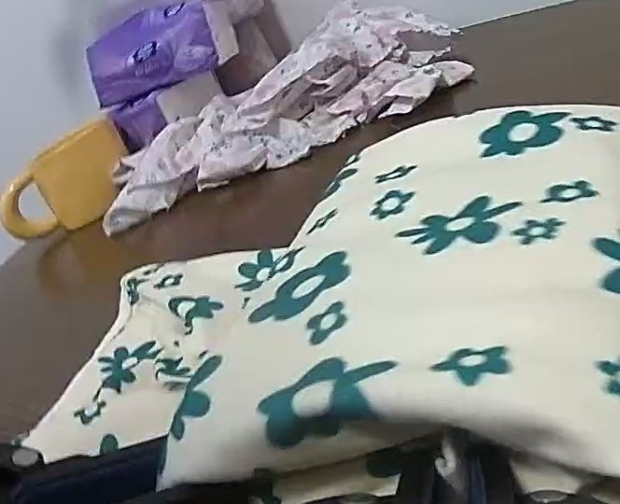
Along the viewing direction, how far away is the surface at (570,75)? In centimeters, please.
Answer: I'd estimate 43.9 centimeters.
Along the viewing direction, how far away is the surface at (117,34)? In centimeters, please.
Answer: I'd estimate 68.4 centimeters.
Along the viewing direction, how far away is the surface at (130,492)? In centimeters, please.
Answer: I'd estimate 17.2 centimeters.
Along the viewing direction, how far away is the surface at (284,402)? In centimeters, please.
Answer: I'd estimate 15.1 centimeters.
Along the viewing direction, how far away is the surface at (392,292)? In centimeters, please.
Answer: I'd estimate 17.1 centimeters.
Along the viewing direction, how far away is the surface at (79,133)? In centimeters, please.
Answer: I'd estimate 69.3 centimeters.
